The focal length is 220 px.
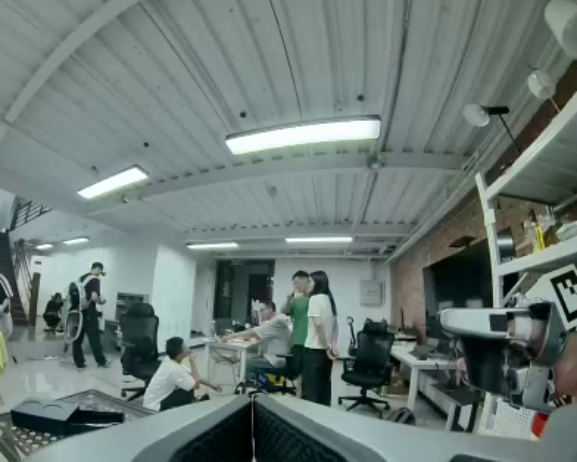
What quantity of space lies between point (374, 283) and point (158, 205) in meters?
4.717

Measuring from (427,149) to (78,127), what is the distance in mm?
3646

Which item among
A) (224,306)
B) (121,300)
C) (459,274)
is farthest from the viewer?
(224,306)

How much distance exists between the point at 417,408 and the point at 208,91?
13.347 ft

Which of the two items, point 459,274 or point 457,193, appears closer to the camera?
point 459,274

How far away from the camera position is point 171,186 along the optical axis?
2.850m

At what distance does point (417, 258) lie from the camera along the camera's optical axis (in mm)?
3814

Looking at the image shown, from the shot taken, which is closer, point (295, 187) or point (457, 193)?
point (457, 193)

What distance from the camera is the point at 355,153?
97.93 inches

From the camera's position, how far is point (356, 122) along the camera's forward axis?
160.7 cm

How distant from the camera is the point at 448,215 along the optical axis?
2870 mm

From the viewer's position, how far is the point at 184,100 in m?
1.789

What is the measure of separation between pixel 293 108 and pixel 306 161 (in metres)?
0.686

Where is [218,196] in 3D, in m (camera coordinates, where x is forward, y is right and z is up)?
(3.440, -1.075, 0.568)

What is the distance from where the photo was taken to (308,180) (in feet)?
10.060

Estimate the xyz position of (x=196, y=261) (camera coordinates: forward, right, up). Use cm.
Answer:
(525.0, -229.6, -69.8)

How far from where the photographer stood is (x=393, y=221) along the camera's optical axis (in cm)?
417.2

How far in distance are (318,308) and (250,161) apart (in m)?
1.847

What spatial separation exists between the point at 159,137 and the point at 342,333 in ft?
15.612

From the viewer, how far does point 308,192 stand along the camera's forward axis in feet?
10.964

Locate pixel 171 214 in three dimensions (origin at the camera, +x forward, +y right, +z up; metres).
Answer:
(3.971, -2.205, 0.400)

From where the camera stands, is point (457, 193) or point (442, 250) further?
point (442, 250)

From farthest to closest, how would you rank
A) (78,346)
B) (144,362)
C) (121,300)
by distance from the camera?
(121,300) → (78,346) → (144,362)
